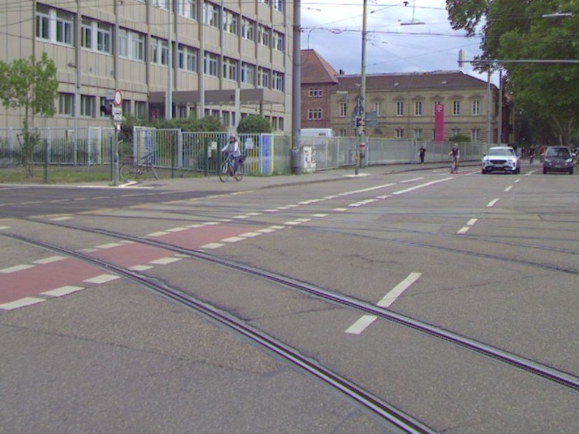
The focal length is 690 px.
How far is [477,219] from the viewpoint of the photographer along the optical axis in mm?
14585

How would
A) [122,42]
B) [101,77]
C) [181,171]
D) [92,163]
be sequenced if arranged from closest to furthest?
[181,171] < [92,163] < [101,77] < [122,42]

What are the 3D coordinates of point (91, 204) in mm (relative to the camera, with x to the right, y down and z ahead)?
(-4782, -276, 16374)

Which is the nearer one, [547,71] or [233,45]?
[547,71]

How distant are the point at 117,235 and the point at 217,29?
190ft

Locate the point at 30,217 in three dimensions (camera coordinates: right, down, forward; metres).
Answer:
(-5.18, 0.04, 13.42)

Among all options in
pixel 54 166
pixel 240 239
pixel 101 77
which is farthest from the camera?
pixel 101 77

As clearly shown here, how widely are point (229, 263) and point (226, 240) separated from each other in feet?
5.62

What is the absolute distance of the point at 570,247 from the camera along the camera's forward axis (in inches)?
429

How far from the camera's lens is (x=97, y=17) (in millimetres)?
47181

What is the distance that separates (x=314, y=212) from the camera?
1546 centimetres

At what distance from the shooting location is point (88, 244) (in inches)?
389

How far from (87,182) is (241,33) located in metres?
49.7

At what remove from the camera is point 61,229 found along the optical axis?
1152 centimetres

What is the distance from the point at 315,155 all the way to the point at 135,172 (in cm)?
1218

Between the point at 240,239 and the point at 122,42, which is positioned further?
the point at 122,42

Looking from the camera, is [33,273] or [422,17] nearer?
[33,273]

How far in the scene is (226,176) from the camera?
94.6 feet

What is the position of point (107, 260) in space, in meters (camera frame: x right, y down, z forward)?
(-2.33, 0.54, 8.68)

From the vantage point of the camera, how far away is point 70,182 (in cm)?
2453

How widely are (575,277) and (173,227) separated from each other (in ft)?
21.0

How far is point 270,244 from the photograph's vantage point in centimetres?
1032

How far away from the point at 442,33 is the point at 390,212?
19.3 m
